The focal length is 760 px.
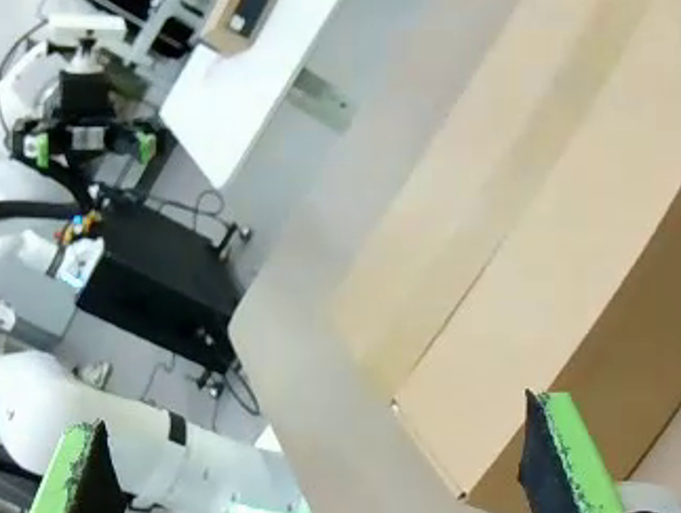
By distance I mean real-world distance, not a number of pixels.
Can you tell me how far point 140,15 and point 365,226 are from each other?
12.003ft

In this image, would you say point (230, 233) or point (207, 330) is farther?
point (230, 233)

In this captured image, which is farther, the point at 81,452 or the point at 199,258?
the point at 199,258

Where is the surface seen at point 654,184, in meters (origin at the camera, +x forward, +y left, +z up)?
(0.374, -0.162, 0.036)

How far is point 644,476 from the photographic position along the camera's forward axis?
0.42 m

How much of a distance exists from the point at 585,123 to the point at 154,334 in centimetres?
231.6

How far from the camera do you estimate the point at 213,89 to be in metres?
1.88

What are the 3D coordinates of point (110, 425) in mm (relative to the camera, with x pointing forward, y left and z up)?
(792, 245, -183)

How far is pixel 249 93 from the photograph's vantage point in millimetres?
1612

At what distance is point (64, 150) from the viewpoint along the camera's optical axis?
0.77 metres

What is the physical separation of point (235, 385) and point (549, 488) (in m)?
2.72

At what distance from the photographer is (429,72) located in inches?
35.40

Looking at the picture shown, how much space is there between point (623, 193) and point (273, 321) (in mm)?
594

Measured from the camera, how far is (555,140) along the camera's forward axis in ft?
1.52

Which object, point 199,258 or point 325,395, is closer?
point 325,395

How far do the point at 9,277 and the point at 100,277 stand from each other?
0.35 m

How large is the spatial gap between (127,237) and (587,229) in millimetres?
2456

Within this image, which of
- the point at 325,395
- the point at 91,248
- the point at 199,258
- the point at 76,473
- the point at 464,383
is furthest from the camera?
the point at 199,258

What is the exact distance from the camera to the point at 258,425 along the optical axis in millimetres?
2518

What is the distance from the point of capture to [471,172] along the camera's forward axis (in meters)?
0.52

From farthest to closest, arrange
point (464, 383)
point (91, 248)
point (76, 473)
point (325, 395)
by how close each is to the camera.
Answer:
1. point (91, 248)
2. point (325, 395)
3. point (464, 383)
4. point (76, 473)

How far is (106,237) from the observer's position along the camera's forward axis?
253.5 centimetres

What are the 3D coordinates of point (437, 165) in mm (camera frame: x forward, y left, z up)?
(561, -72, 66)
